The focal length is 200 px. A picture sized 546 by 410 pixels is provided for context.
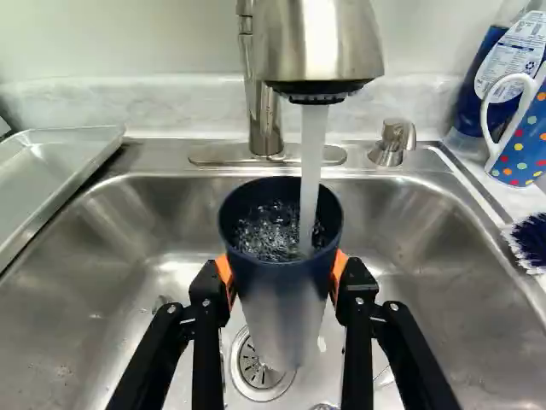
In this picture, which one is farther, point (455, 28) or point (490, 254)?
point (455, 28)

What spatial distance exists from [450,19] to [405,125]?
19.2cm

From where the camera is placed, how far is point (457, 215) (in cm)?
27.0

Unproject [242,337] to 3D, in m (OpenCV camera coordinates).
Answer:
(-0.066, 0.217, 0.356)

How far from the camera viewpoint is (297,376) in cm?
31.9

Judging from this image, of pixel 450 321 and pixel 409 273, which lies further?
pixel 409 273

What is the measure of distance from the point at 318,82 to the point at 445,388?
0.419 feet

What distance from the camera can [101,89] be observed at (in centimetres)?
34.4

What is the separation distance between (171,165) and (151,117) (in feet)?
0.409

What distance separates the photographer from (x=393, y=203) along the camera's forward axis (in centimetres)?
32.9

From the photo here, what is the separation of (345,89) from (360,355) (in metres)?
0.114

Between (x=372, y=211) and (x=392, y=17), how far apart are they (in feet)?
0.944

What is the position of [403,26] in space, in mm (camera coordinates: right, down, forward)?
(182, -279, 295)

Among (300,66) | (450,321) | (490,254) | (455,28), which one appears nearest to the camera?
(300,66)

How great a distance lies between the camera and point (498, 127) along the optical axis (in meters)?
0.298

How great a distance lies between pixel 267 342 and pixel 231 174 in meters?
0.239

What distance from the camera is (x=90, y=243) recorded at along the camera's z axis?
300 mm

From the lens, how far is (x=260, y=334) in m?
0.139

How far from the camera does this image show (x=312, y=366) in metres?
0.327

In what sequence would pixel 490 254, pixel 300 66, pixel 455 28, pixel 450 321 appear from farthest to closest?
pixel 455 28
pixel 450 321
pixel 490 254
pixel 300 66

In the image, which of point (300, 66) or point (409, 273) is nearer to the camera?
point (300, 66)

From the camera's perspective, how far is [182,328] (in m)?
0.114

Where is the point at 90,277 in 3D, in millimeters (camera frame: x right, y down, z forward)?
(-284, 95, 301)
